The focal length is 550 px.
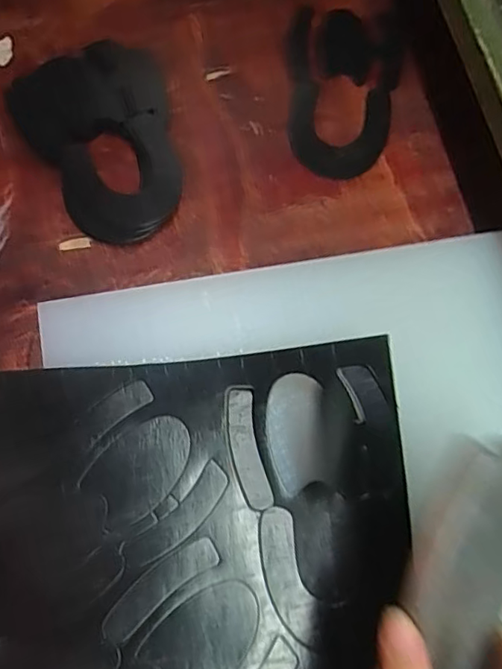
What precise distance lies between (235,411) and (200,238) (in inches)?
6.28

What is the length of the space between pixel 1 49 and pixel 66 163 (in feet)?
0.46

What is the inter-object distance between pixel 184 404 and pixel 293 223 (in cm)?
18.9

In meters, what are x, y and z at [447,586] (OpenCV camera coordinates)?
(0.100, 0.129, 0.281)

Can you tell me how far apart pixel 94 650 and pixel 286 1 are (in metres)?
0.58

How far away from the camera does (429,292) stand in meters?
0.42

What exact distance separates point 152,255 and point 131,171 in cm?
7.8

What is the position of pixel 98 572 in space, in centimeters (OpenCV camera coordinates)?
(-10.2, 16.0, 34.9)

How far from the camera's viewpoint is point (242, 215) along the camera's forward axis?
1.575 feet

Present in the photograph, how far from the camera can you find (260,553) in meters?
0.36

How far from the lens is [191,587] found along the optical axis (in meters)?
0.35

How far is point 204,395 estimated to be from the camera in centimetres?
39.1

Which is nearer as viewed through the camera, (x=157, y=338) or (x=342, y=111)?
(x=157, y=338)

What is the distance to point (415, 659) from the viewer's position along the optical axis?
0.805ft

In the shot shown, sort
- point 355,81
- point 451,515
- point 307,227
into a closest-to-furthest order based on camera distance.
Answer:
point 451,515 < point 307,227 < point 355,81

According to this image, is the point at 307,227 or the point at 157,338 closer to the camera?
the point at 157,338

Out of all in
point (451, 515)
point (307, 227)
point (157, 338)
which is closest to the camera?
point (451, 515)

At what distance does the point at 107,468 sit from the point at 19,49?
1.367 feet

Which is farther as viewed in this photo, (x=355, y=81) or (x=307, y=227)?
(x=355, y=81)

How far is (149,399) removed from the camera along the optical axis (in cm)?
39.1

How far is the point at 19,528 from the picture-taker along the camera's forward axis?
35.7cm

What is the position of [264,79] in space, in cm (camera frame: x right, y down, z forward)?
(1.0, -23.4, 52.9)

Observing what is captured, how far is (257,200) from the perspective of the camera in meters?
0.49
